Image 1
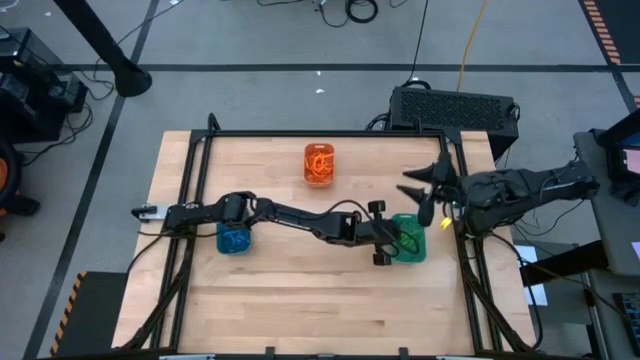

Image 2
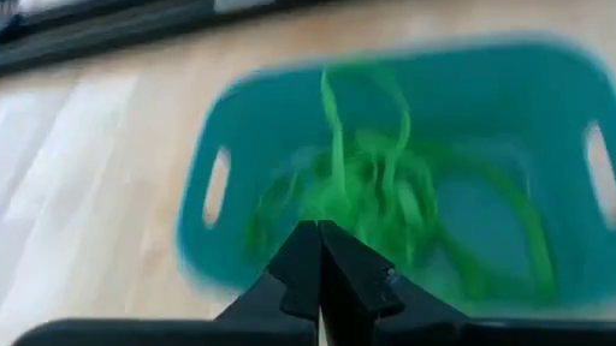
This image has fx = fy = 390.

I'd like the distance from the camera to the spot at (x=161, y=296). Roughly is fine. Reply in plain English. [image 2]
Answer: The z-distance from the camera to the spot at (x=161, y=296) is 20 cm.
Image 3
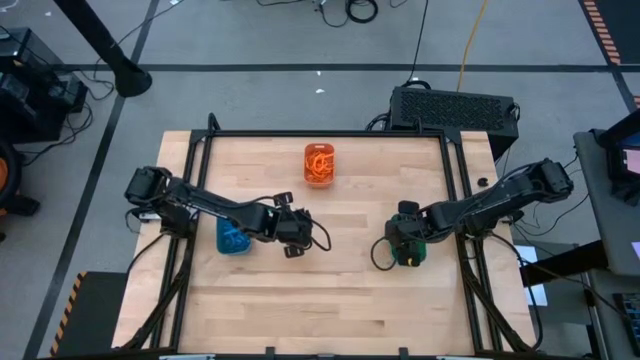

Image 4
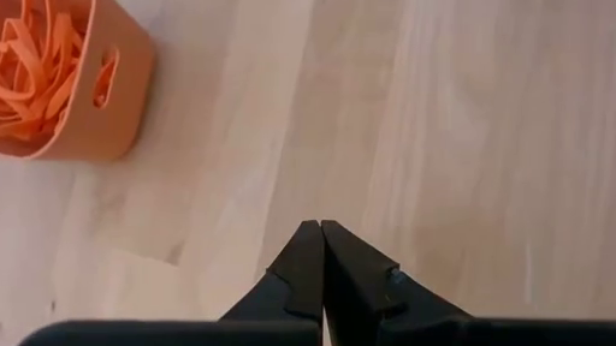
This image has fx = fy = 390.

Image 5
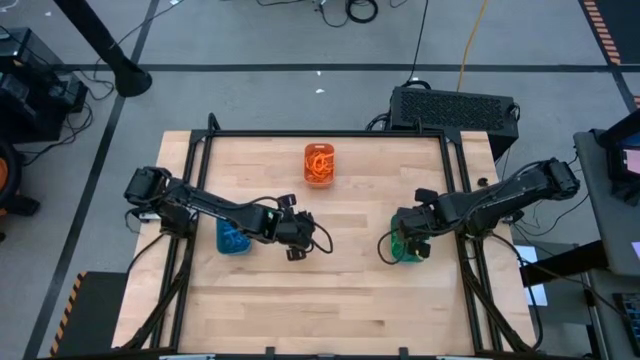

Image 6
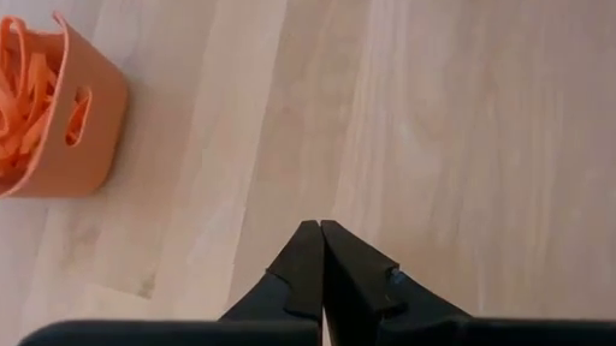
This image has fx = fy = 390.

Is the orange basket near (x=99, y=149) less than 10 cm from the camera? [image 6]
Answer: No
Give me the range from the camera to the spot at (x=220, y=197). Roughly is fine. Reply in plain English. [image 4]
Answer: The estimated depth of the spot at (x=220, y=197) from the camera is 21 cm.
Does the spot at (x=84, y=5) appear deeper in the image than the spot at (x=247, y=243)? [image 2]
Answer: Yes
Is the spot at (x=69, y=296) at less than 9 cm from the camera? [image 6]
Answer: No
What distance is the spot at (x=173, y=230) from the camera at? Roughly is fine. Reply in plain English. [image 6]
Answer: In camera coordinates, the spot at (x=173, y=230) has a depth of 22 cm.
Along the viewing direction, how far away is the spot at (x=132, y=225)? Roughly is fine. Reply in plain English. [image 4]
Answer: Seen from the camera, the spot at (x=132, y=225) lies at a depth of 23 cm.
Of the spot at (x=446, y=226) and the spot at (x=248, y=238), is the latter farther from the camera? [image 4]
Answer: Yes
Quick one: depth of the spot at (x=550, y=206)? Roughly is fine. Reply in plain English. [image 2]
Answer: The spot at (x=550, y=206) has a depth from the camera of 17 cm.
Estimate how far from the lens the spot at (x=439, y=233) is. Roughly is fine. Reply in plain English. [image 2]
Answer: In camera coordinates, the spot at (x=439, y=233) has a depth of 18 cm.
